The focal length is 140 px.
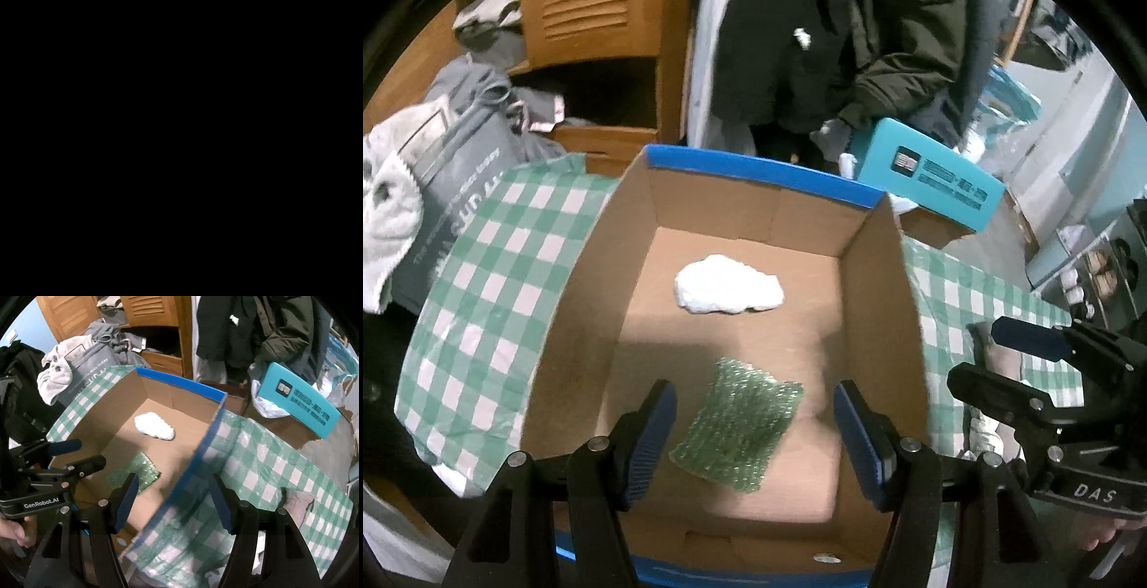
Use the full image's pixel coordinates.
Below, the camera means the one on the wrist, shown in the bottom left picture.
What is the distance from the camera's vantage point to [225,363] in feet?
2.167

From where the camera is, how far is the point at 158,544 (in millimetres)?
206

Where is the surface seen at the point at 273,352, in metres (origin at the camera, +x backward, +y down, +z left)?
(-0.267, -0.266, -0.296)

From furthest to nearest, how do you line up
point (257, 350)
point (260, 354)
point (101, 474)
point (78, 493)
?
point (257, 350), point (260, 354), point (101, 474), point (78, 493)

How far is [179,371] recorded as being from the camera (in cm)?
77.4

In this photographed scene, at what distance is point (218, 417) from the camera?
217mm

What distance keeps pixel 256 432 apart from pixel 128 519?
0.335m

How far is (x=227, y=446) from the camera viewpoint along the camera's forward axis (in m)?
0.275

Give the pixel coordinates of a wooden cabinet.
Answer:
[155, 311]

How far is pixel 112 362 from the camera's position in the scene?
1.709 feet

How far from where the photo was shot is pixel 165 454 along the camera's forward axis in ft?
0.973

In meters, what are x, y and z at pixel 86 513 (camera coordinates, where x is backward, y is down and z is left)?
(-0.066, 0.045, 0.055)

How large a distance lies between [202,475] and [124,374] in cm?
43.8

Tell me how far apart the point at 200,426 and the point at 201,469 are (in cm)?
10.3

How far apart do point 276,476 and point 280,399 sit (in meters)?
0.274

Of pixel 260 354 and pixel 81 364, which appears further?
pixel 81 364

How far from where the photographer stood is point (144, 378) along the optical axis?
309mm

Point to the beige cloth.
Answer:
(295, 499)

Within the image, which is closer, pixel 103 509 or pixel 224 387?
pixel 103 509

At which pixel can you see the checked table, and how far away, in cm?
[280,453], 24.9 cm
